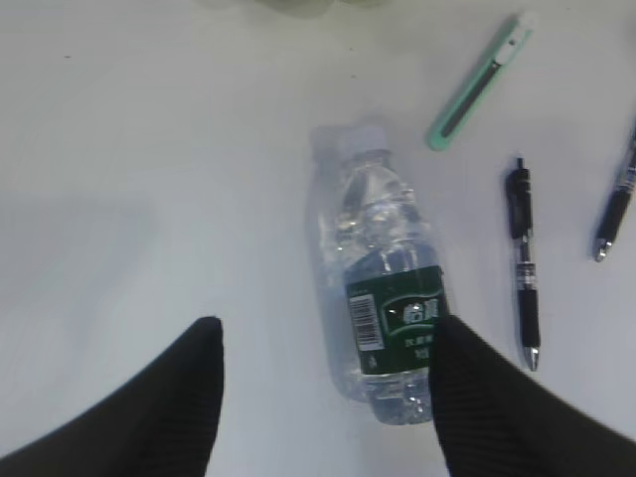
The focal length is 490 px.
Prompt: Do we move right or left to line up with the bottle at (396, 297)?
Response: My answer: right.

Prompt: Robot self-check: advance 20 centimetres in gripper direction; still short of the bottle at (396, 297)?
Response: No

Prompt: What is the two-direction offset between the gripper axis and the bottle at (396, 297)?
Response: You'd move 4.0 centimetres to the right and 6.5 centimetres down.

